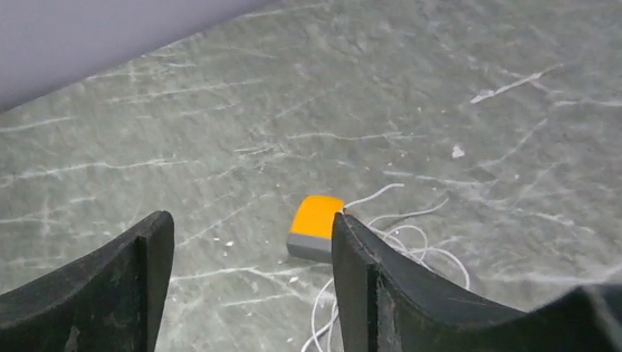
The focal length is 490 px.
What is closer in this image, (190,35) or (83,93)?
(83,93)

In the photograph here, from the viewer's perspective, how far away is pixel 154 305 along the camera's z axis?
124 mm

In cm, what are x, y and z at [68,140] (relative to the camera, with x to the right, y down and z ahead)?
(-27.4, -4.0, 52.3)

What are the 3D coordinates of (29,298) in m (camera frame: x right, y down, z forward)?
(-0.048, 0.021, 0.078)

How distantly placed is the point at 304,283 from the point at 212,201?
0.398 feet

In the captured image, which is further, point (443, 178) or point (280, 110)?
point (280, 110)

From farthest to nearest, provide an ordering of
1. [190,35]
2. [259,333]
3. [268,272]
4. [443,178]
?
1. [190,35]
2. [443,178]
3. [268,272]
4. [259,333]

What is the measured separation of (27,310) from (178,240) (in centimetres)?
37.0

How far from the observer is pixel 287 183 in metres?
0.454

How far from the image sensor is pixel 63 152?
0.513 meters

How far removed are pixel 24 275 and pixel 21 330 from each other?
17.23 inches

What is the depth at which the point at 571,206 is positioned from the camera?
0.410 m

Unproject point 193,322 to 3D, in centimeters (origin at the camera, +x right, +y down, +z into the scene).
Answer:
(-9.5, 11.7, 38.4)

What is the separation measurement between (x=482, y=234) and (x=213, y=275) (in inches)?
8.80

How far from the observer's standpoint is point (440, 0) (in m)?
0.590

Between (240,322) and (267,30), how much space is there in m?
0.365

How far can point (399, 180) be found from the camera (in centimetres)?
44.3

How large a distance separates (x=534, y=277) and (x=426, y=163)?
0.130 m

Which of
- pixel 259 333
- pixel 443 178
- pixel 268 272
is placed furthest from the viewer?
pixel 443 178

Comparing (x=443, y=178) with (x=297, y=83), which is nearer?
(x=443, y=178)

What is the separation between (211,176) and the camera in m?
0.470

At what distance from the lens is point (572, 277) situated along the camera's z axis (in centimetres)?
37.6

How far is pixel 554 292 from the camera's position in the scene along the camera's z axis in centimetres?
37.0
